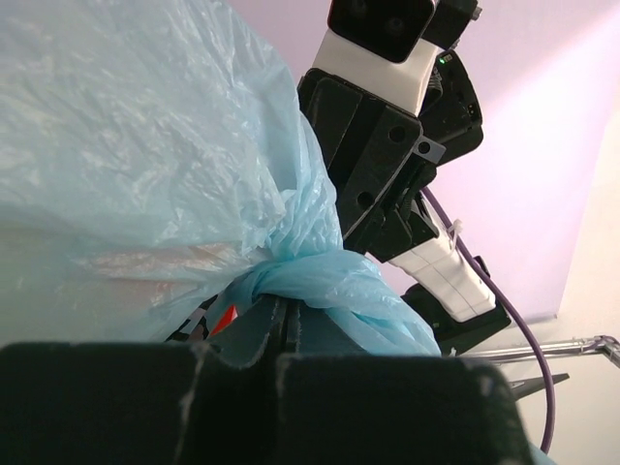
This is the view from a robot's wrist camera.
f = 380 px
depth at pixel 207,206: 10.1 cm
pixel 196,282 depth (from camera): 10.7 cm
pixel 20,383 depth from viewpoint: 3.2 cm
